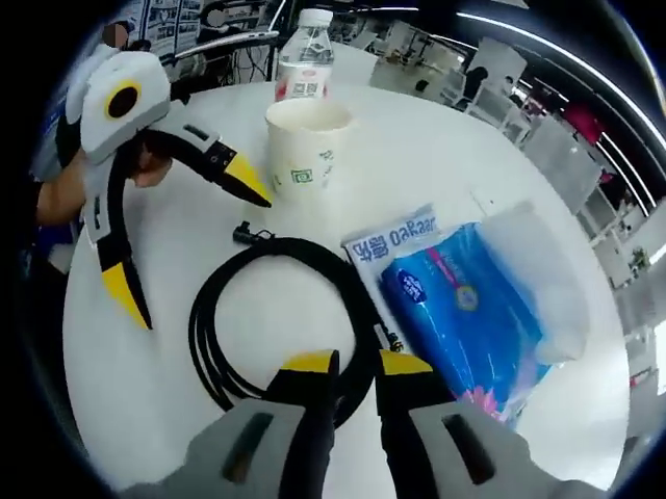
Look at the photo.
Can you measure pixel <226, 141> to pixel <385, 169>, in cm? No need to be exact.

~22 centimeters

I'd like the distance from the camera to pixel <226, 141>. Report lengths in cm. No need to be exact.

~24 centimeters

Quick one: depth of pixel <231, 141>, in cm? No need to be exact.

~24 centimeters

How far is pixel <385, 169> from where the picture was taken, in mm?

~270 millimeters

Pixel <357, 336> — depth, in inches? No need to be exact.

~6 inches

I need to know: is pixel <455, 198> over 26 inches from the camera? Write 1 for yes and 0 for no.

0

